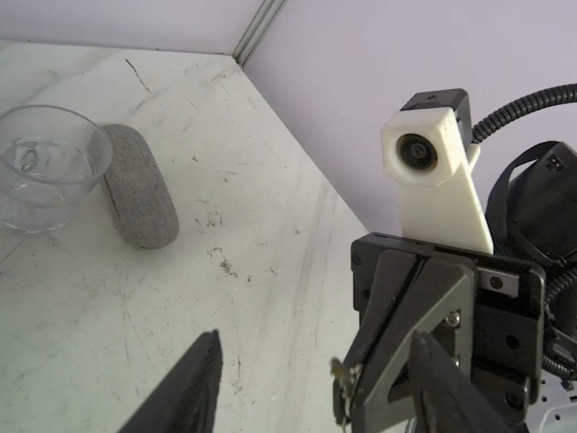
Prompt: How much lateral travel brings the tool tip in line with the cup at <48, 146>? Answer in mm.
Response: 256 millimeters left

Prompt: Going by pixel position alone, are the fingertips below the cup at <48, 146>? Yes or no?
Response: Yes

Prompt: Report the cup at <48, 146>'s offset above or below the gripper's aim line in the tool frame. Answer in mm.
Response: 33 millimeters down

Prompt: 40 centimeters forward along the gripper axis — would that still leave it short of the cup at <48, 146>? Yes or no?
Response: No

